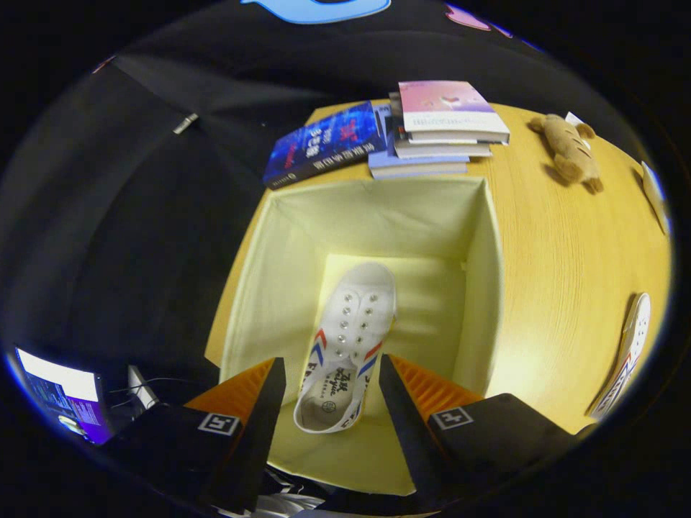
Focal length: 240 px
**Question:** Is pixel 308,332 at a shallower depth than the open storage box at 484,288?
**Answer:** no

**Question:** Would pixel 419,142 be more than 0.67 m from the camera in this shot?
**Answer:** no

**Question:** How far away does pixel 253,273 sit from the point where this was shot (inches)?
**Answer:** It's roughly 8 in from the lens.

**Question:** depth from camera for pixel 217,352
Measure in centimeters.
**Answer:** Estimated at 37 cm.

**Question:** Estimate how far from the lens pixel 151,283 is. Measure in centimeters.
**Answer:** Depth: 54 cm.

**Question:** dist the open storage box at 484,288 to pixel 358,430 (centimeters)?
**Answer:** I get 22 cm.

